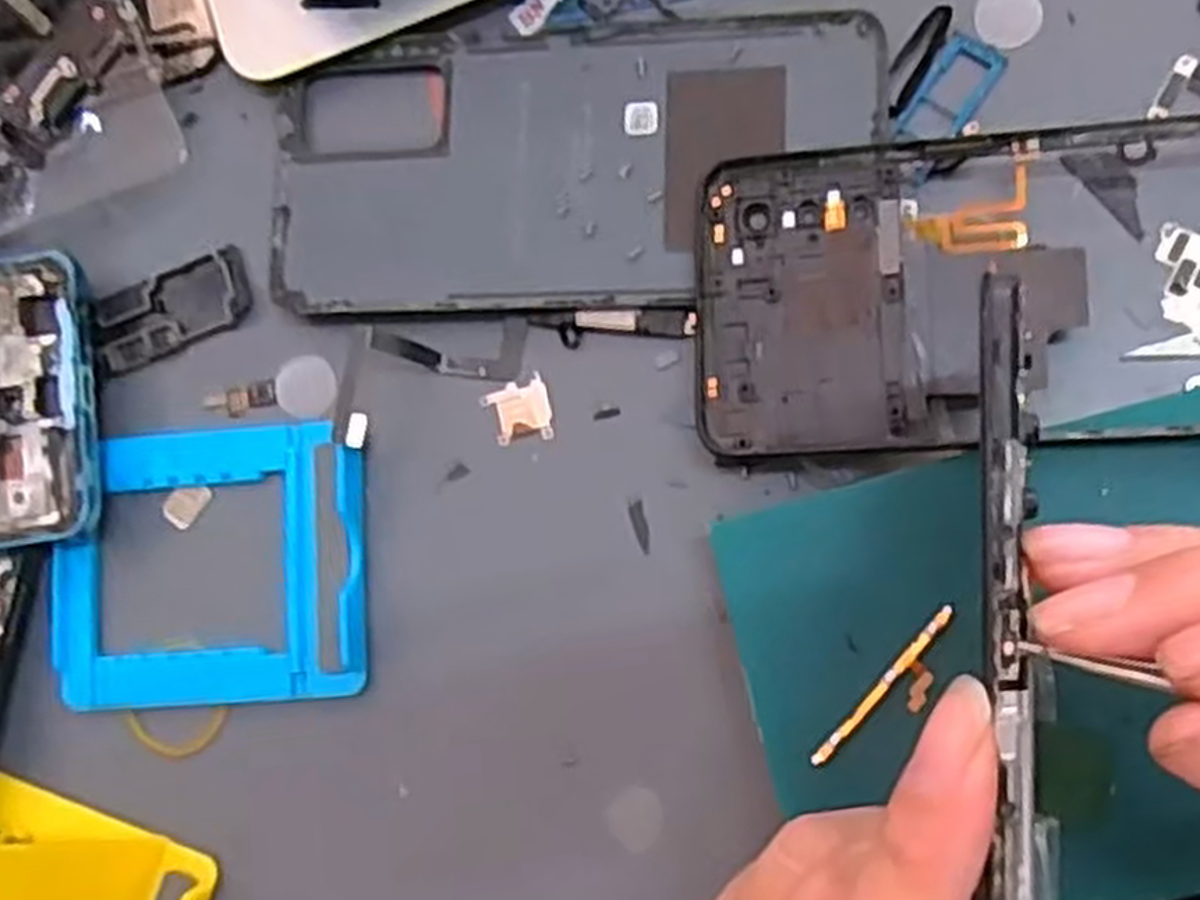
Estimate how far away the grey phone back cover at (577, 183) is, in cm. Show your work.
Opposite edges: (275, 175), (887, 132)
Real size ≈ 15.6 cm
Size in pixels = sqrt((887 - 275)^2 + (175 - 132)^2) = 614 px
Focal length ≈ 1100 px
Depth = focal length * real size / size in pixels = 1100 * 15.6 / 614 = 27.9 cm
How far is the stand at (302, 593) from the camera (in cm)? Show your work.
Opposite edges: (48, 571), (367, 571)
Real size ≈ 8.2 cm
Size in pixels = 367 - 48 = 319 px
Depth = focal length * real size / size in pixels = 1100 * 8.2 / 319 = 28.3 cm
